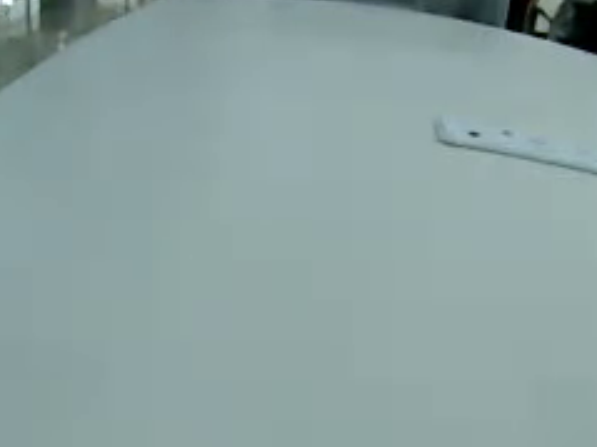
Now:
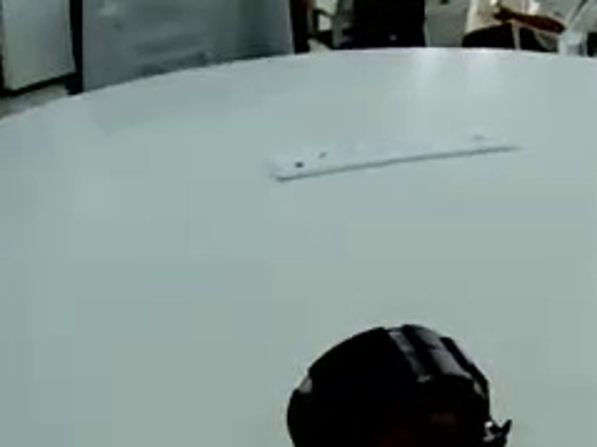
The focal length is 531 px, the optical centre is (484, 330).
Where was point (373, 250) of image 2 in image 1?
[521, 272]
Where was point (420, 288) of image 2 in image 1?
[569, 350]
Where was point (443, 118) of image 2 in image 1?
out of view
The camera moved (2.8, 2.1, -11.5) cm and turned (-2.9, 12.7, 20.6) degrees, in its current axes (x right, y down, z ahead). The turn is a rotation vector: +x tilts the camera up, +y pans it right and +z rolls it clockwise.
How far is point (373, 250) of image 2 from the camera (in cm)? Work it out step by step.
In image 1: (521, 272)
Lens distortion: small
Corrected for the turn = (521, 272) rotated by (2.9, -12.7, -20.6) degrees = (377, 256)
Parallax in y = 256 - 250 = 6 px, too small to triangulate
Depth by eye ≈ 38.8 cm
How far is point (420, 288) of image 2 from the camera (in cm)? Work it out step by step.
In image 1: (569, 350)
Lens distortion: small
Corrected for the turn = (569, 350) rotated by (2.9, -12.7, -20.6) degrees = (450, 314)
Parallax in x = 450 - 420 = 30 px
Pixels from centre = 450 - 484 = -34 px
Depth = (focal length · move right - pixels from centre · move ahead) / parallax = (531 · 2.8 - (-34) · (-11.5)) / 30 = (1486.8 - 391) / 30 = 1095.8 / 30 = 36.5 cm
